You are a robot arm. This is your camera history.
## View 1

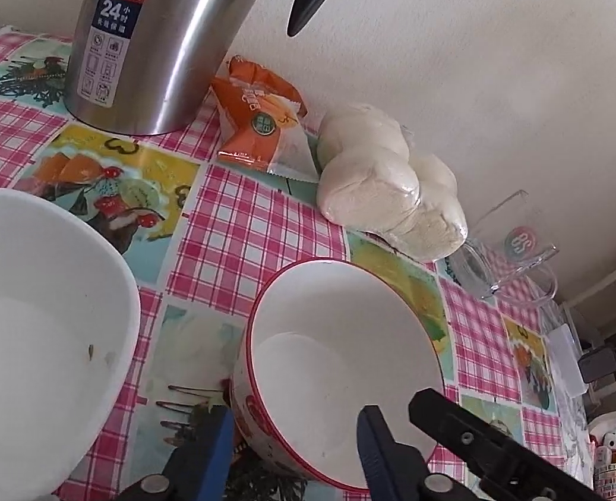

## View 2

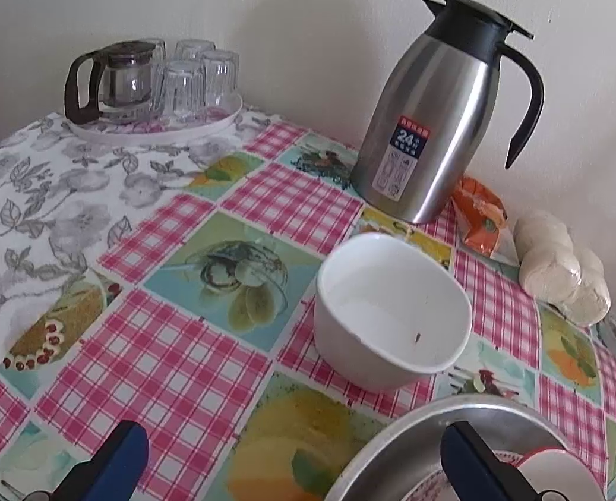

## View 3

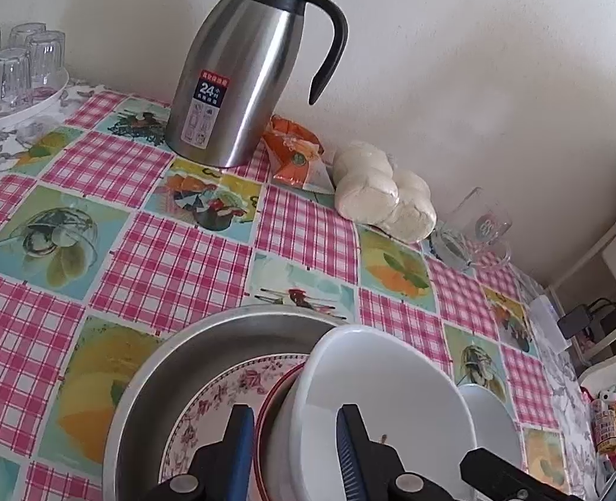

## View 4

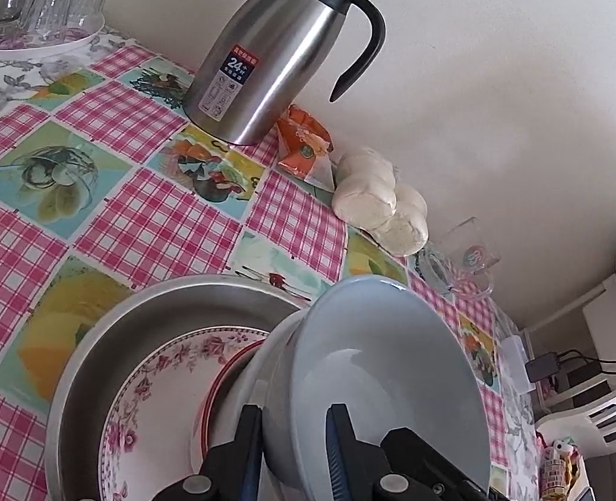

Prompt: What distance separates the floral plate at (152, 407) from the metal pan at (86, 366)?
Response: 0.047 metres

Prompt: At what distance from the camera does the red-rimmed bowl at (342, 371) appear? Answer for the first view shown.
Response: 0.221 metres

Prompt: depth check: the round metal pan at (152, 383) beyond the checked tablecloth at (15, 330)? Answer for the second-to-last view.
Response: no

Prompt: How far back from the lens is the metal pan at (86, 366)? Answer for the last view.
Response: 0.150 metres

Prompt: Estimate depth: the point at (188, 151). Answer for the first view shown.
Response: 0.272 metres

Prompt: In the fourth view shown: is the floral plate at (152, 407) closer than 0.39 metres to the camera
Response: yes

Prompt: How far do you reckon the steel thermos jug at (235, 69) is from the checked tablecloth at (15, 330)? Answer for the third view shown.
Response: 0.332 metres

